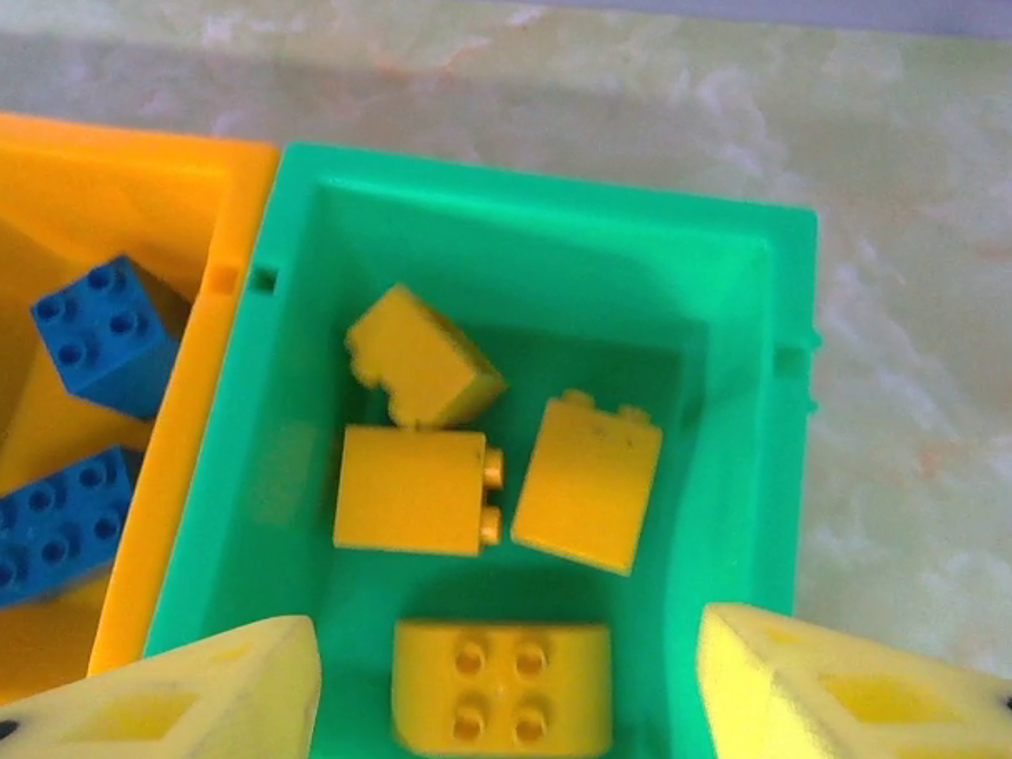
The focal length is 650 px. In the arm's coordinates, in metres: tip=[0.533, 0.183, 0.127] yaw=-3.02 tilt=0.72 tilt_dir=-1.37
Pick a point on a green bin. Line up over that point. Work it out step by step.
Green bin: at (662, 302)
Where the gripper would land: (533, 606)
Offset right in the image ≈ 0.037 m
Offset up in the image ≈ 0.076 m
Image right, in the arm's axes = (cos(yaw), sin(yaw)) = (cos(-3.02), sin(-3.02)) = (-0.993, -0.121)
Image up, in the arm's axes = (-sin(yaw), cos(yaw)) = (0.121, -0.993)
Move = offset right · image right + offset up · image up = 0.037 · (-0.993, -0.121) + 0.076 · (0.121, -0.993) = (-0.028, -0.080) m
Target = tip + move = (0.533, 0.183) + (-0.028, -0.080) = (0.505, 0.103) m
Length of the move = √((-0.028)² + (-0.080)²) = 0.085 m
Lined up before the move (within 0.02 m)? 0.085 ≥ 0.02, so no
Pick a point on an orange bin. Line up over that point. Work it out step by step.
Orange bin: at (54, 194)
Where the gripper would land: (533, 606)
Offset right in the image ≈ -0.122 m
Offset up in the image ≈ 0.111 m
Image right, in the arm's axes = (cos(yaw), sin(yaw)) = (cos(-3.02), sin(-3.02)) = (-0.993, -0.121)
Image up, in the arm's axes = (-sin(yaw), cos(yaw)) = (0.121, -0.993)
Move = offset right · image right + offset up · image up = -0.122 · (-0.993, -0.121) + 0.111 · (0.121, -0.993) = (0.135, -0.095) m
Target = tip + move = (0.533, 0.183) + (0.135, -0.095) = (0.668, 0.088) m
Length of the move = √(0.135² + (-0.095)²) = 0.165 m
Lined up before the move (within 0.02 m)? 0.165 ≥ 0.02, so no
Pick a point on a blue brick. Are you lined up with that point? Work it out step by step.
Blue brick: at (50, 531)
Where the gripper would land: (533, 606)
Offset right in the image ≈ -0.139 m
Offset up in the image ≈ 0.025 m
Image right, in the arm's axes = (cos(yaw), sin(yaw)) = (cos(-3.02), sin(-3.02)) = (-0.993, -0.121)
Image up, in the arm's axes = (-sin(yaw), cos(yaw)) = (0.121, -0.993)
Move = offset right · image right + offset up · image up = -0.139 · (-0.993, -0.121) + 0.025 · (0.121, -0.993) = (0.141, -0.008) m
Target = tip + move = (0.533, 0.183) + (0.141, -0.008) = (0.674, 0.175) m
Length of the move = √(0.141² + (-0.008)²) = 0.141 m
Lined up (within 0.02 m)? 0.141 ≥ 0.02, so no
